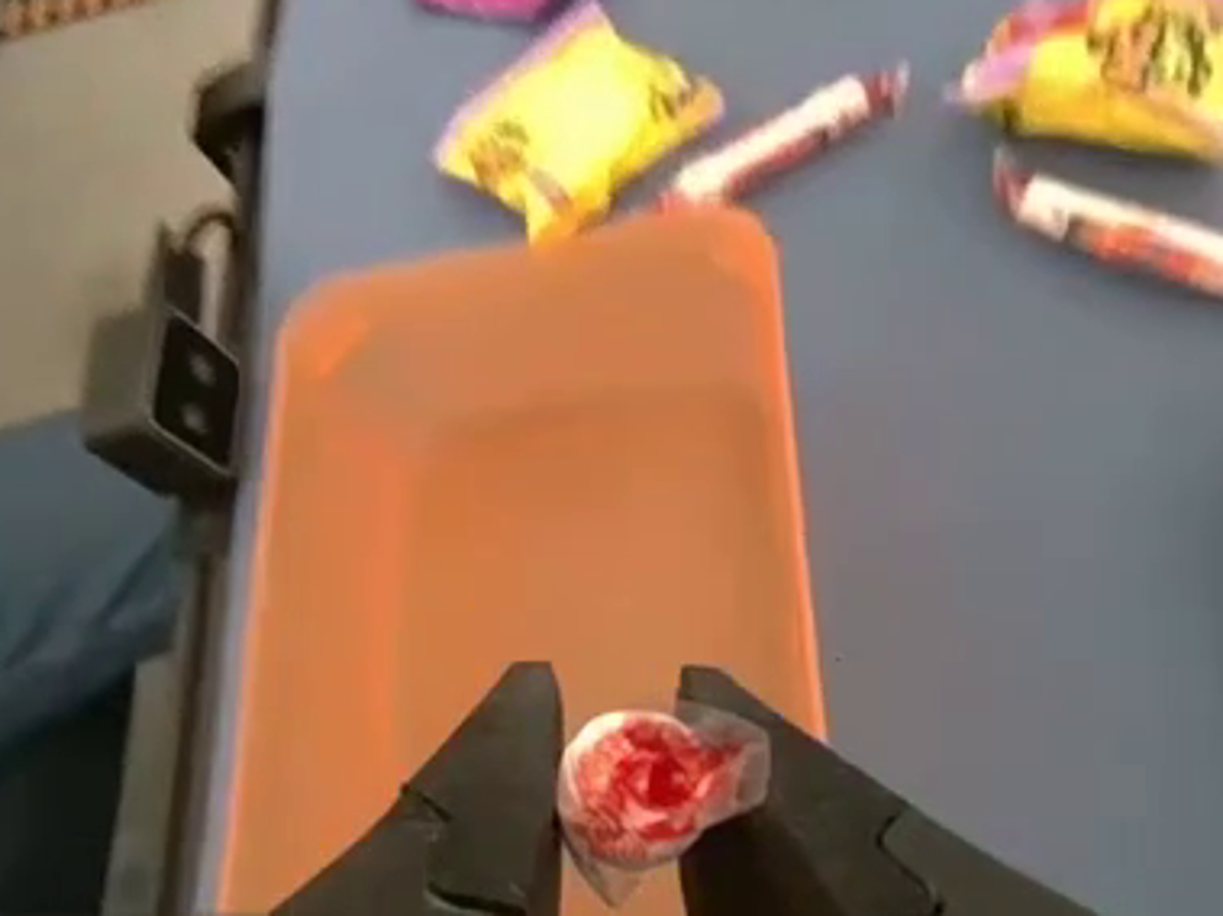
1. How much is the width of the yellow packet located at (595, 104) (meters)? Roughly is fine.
My estimate is 0.07m.
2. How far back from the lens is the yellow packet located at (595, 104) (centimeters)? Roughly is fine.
It's about 33cm away.
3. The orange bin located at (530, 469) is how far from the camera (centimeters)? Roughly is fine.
That's 31cm.
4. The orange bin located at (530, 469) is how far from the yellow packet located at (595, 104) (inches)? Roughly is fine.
It's about 5in.
